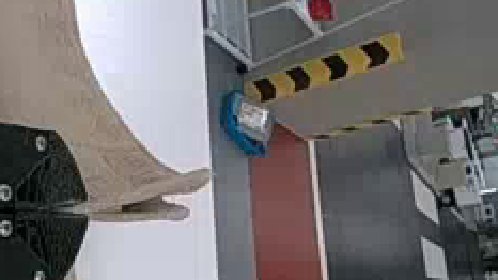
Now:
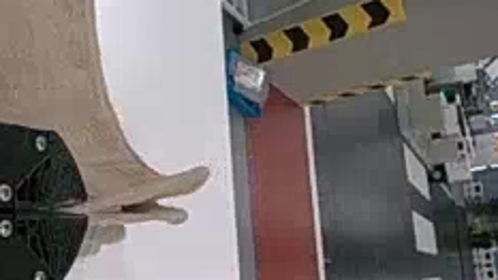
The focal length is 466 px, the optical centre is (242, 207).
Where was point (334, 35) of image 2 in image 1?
[334, 75]
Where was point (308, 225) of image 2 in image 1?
[313, 257]
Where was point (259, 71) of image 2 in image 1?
[263, 111]
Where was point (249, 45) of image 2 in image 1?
[252, 85]
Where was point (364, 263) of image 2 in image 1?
out of view
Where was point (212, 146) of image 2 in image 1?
[196, 237]
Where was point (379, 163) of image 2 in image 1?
[386, 191]
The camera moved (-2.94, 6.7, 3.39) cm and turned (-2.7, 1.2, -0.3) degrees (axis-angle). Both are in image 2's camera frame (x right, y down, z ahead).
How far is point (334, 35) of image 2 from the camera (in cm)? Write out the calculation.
In image 1: (334, 75)
Lens distortion: small
With the camera's turn undone = (334, 75) rotated by (2.7, -1.2, 0.3) degrees = (326, 52)
Parallax in y = 52 - 35 = 17 px
Pixels from centre = 52 - 207 = -155 px
Depth = (focal length * move down - pixels from centre * move ahead) / parallax = (466 * 6.7 - (-155) * 3.39) / 17 = (3122.2 - (-525.45)) / 17 = 3647.65 / 17 = 214.6 cm
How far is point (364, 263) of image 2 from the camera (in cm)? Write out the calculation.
In image 1: out of view, so can't triangulate
Depth by eye ≈ 398.7 cm
